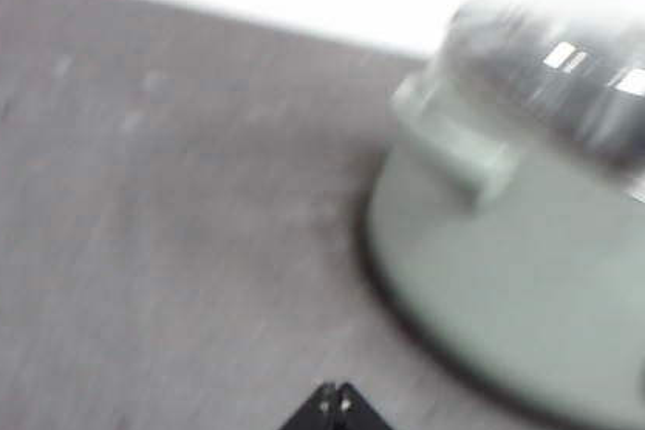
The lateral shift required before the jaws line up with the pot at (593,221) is 10.7 cm to the right.
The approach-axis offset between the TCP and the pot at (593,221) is 16.5 cm.
